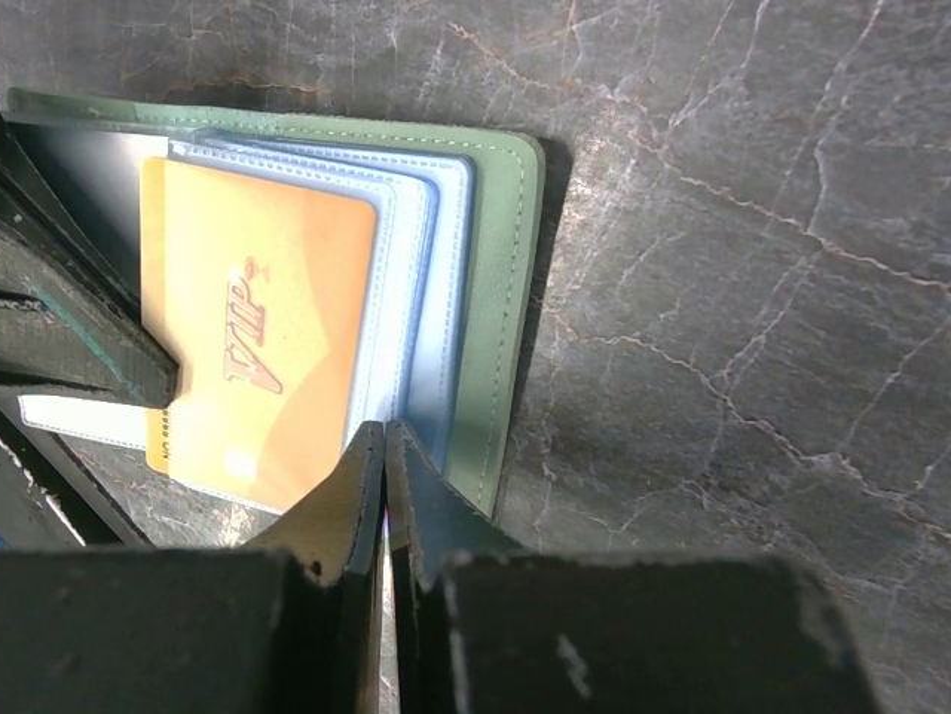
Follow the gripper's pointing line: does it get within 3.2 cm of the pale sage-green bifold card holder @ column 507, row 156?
No
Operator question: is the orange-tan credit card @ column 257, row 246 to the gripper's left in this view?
Yes
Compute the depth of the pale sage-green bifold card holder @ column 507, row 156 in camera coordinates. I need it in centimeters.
It's roughly 12.4 cm from the lens.
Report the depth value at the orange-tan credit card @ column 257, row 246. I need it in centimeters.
14.2 cm.
